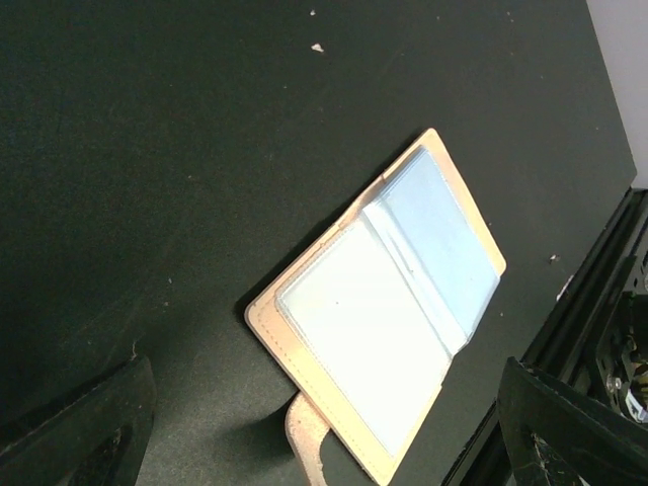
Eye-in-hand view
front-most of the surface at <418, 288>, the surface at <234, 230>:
the surface at <234, 230>
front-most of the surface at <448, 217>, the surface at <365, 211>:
the surface at <365, 211>
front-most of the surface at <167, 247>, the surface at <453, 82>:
the surface at <167, 247>
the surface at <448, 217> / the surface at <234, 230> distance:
5 inches
